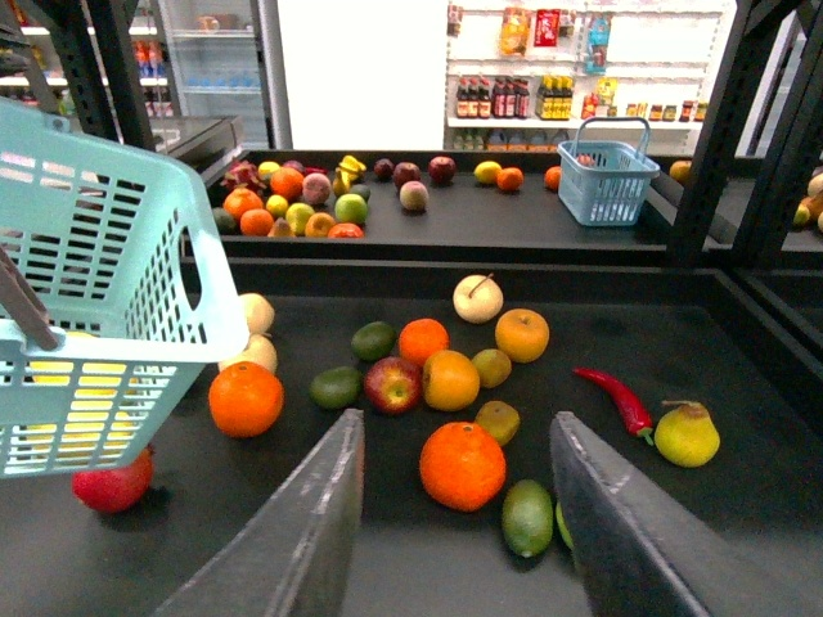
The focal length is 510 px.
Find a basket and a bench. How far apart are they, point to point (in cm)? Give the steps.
Basket: pixel (116, 257), depth ~ 54.6 cm
Bench: pixel (747, 387), depth ~ 78.2 cm
Gap in the image plane ~ 85.3 cm
Depth gap = 78.2 - 54.6 = 23.6 cm
Straight-line distance = sqrt(gap in the image plane**2 + depth gap**2) = sqrt(85.3**2 + 23.6**2) = 88.5 cm
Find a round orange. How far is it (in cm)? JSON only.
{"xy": [463, 467], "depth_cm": 56.3}
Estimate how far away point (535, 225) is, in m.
1.357
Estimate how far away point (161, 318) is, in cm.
52.0
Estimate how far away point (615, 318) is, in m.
0.947
